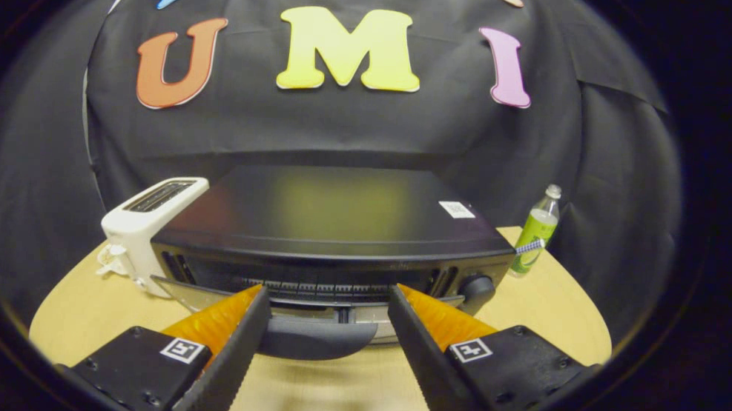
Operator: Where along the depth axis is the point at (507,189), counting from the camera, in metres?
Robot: ~0.701 m
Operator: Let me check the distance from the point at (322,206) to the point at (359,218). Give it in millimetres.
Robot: ~42 mm
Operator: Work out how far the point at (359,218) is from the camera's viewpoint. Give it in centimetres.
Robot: ~22.0 cm
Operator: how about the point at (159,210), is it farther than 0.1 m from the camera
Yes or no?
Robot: yes
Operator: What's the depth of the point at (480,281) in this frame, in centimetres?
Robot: ~18.8 cm
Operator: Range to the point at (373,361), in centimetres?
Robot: ~24.4 cm
